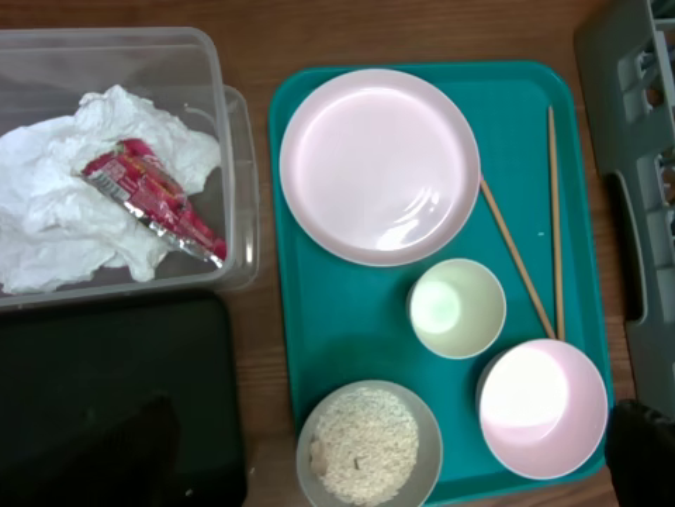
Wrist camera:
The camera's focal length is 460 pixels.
- Relative to the white bowl at (542, 389), is steering to the right a move toward or away from it?
= toward
- To lose sight of the white bowl at (542, 389) as quickly as possible by panning, which way should the camera go, left or right?
= left
